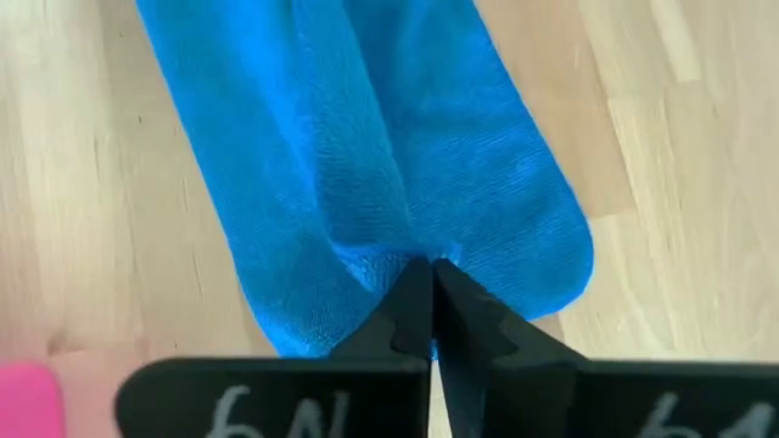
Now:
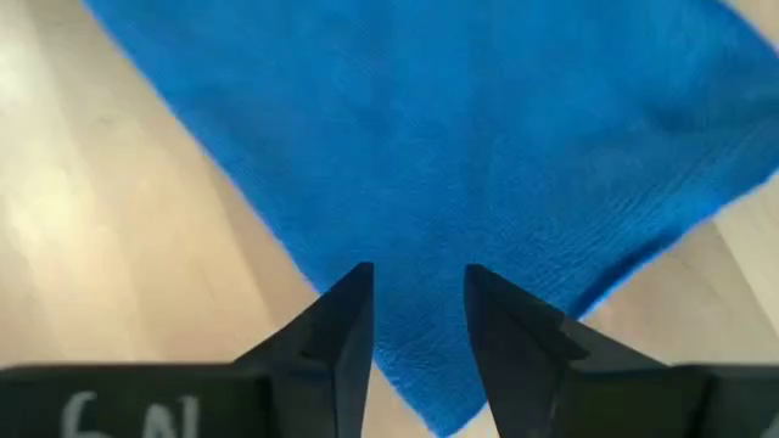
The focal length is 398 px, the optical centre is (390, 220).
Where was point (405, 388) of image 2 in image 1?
hidden
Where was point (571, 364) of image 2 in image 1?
on the gripper
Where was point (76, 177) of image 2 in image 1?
[101, 150]
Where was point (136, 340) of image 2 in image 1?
[119, 296]
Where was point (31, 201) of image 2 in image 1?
[50, 159]
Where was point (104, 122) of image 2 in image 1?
[141, 115]
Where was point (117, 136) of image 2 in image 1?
[150, 129]
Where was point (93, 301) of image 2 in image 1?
[86, 256]
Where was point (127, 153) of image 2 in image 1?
[154, 145]
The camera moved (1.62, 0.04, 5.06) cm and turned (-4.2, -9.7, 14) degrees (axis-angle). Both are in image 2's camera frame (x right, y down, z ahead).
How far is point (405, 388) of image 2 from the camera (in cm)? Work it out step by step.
Match in image 1: hidden, so can't triangulate
Depth by eye ≈ 12.6 cm
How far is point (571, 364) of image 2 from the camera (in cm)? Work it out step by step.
Match in image 1: it moves with the camera, so can't triangulate
Depth by eye ≈ 5.9 cm
